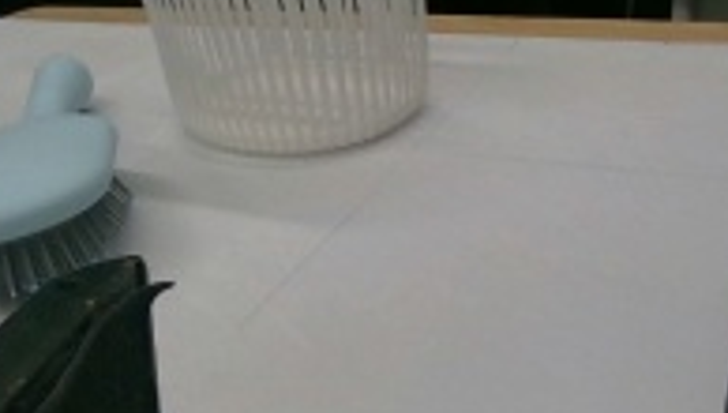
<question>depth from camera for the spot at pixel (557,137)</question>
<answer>351 mm</answer>
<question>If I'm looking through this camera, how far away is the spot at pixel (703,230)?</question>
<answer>272 mm</answer>
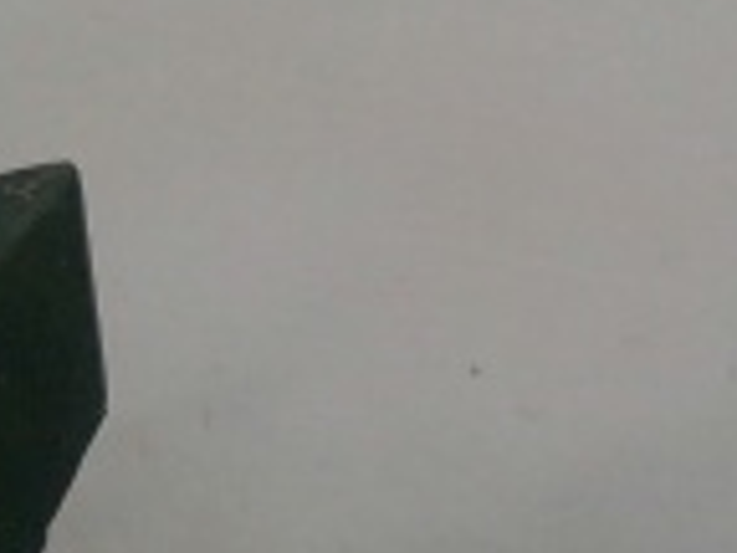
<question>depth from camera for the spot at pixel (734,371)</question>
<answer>180 mm</answer>
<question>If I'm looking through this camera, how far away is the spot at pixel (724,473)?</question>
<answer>165 mm</answer>
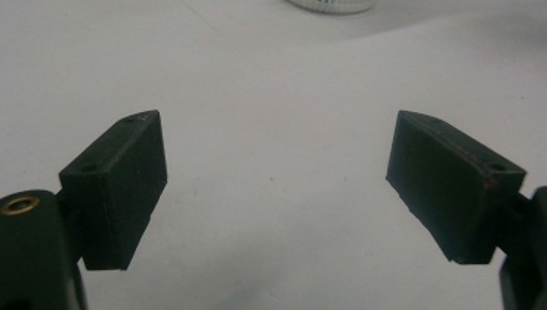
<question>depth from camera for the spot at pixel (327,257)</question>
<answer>153 mm</answer>
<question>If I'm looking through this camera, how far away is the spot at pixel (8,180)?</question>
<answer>153 mm</answer>
